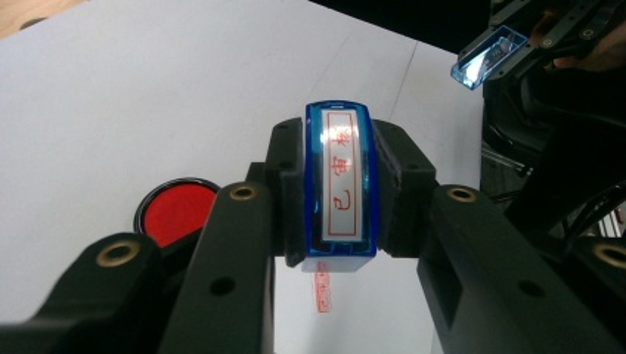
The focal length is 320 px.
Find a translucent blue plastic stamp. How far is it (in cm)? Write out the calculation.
Pixel: (340, 149)
Edges: (304, 185), (376, 186)
Size in pixels = √((376 − 304)² + (186 − 185)²) = 72 px
Actual size ≈ 2.1 cm
Distance = focal length × actual size / size in pixels = 320 × 2.1 / 72 = 9.3 cm
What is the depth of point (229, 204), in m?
0.075
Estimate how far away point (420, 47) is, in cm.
45.9
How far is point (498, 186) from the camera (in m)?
1.143
